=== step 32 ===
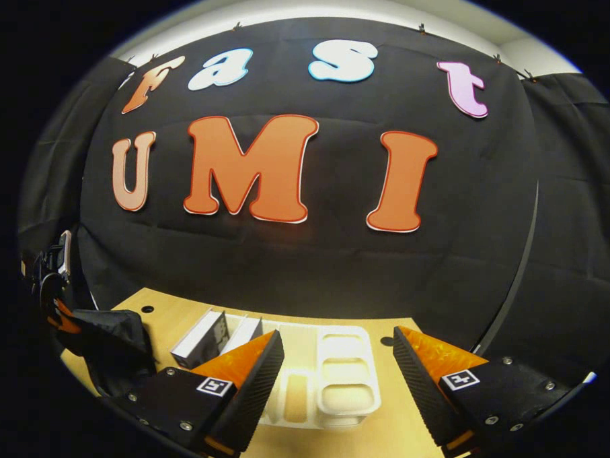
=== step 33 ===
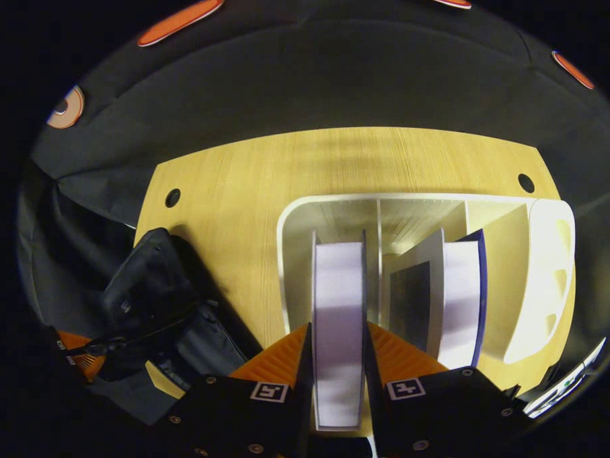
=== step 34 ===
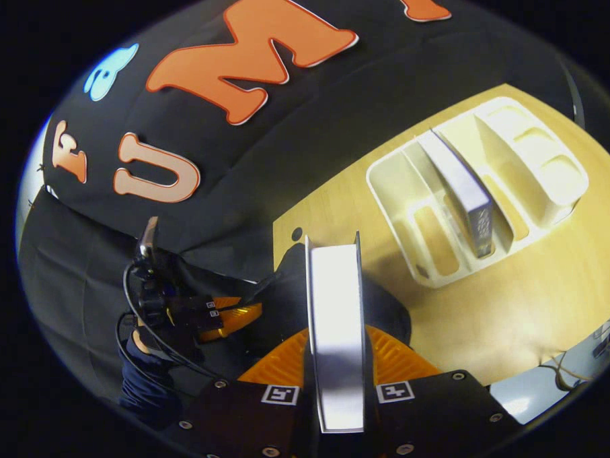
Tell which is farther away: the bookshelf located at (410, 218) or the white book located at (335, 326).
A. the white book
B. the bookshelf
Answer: B
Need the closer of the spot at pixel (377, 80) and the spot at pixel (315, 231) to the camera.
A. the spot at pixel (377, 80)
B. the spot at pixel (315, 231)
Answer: A
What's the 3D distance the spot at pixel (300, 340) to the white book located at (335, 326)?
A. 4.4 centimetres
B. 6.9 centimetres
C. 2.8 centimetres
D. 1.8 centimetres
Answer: C
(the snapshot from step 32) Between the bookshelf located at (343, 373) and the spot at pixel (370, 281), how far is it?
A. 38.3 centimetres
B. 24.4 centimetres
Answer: A
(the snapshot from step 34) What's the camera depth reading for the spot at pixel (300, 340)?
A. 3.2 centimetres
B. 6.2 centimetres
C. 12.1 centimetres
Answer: C
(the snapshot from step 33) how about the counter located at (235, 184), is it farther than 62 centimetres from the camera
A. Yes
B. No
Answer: B
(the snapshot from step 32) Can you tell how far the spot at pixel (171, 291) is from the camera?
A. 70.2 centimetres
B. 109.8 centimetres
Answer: A
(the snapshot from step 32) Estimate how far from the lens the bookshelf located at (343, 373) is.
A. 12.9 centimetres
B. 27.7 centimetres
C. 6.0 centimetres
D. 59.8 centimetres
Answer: B
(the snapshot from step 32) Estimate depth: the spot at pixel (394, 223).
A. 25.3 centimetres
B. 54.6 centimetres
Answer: B
